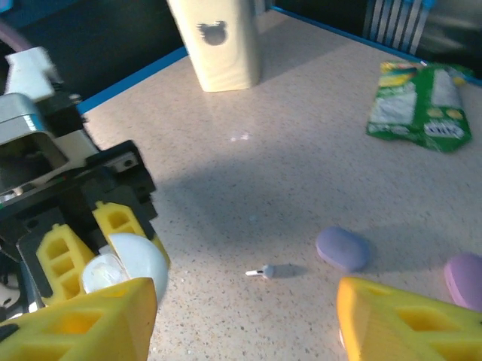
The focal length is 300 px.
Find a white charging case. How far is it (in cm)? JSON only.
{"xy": [120, 269], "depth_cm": 14.8}
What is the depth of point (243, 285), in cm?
35.0
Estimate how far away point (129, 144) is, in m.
0.201
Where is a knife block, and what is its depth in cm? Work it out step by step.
Pixel: (218, 41)
Endpoints: (186, 46), (257, 38)
Apparent span = sqrt((257 - 186)**2 + (46 - 38)**2) = 71 px
Actual span ~ 12.9 cm
Depth = focal length * actual span / apparent span = 300 * 12.9 / 71 = 54.5 cm
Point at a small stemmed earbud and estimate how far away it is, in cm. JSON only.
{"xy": [263, 272], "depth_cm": 34.2}
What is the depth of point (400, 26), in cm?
55.2
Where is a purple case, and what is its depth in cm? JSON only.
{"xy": [343, 248], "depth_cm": 32.7}
